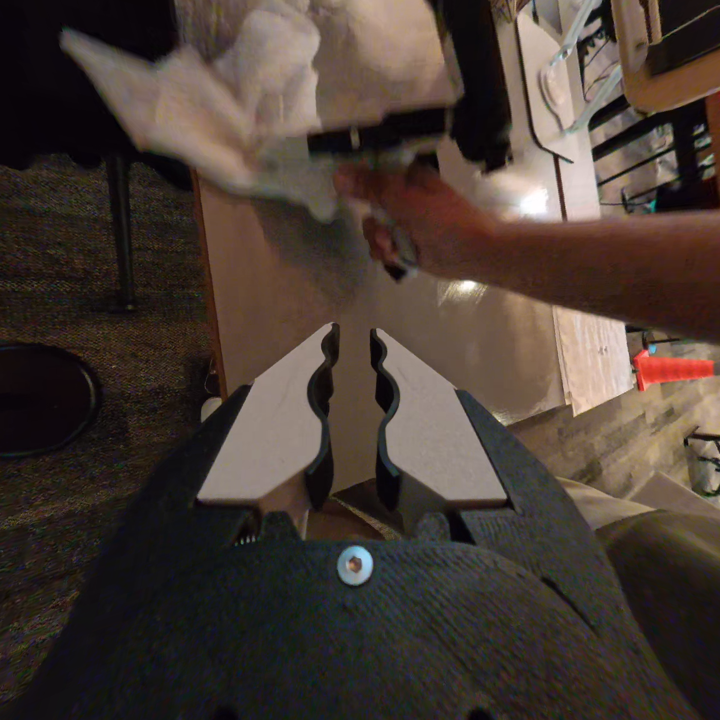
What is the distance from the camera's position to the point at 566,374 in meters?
0.496

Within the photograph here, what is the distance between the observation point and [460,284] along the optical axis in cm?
37.7

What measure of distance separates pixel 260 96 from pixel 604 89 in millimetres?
541

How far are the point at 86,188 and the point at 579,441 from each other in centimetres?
258.9

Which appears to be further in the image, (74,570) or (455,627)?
(74,570)

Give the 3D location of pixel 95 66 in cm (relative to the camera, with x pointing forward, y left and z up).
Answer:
(20.0, 17.5, 19.4)

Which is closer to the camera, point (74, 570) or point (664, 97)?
point (664, 97)

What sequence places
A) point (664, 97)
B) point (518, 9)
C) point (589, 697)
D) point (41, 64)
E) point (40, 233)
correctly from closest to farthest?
point (589, 697) → point (41, 64) → point (664, 97) → point (518, 9) → point (40, 233)

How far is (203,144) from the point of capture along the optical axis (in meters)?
0.221

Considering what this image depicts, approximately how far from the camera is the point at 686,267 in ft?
0.590

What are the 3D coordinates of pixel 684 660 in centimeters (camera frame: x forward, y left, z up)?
(18.3, -19.7, -18.2)

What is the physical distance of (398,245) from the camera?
0.838ft

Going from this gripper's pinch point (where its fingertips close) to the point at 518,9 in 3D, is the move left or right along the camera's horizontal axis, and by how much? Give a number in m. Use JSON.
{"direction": "right", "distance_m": 0.244}

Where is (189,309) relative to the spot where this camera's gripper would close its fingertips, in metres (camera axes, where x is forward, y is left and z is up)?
(0.690, 0.474, 0.127)

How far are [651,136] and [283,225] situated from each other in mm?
5124

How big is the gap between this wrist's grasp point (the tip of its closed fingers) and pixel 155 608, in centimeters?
12.3

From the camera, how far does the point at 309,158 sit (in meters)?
0.229

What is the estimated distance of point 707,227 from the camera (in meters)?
0.178

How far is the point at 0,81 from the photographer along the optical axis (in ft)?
0.854

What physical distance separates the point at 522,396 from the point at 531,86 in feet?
1.697

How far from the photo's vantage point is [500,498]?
6.5cm

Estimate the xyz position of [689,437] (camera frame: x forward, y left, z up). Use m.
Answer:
(3.209, -3.504, -0.827)

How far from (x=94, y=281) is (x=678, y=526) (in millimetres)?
1090

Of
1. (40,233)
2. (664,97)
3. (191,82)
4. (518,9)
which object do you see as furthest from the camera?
(40,233)

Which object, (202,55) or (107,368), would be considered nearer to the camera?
(202,55)

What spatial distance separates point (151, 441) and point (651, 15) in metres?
1.161

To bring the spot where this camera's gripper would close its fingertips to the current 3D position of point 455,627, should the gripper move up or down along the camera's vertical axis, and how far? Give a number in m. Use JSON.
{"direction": "down", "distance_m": 0.053}
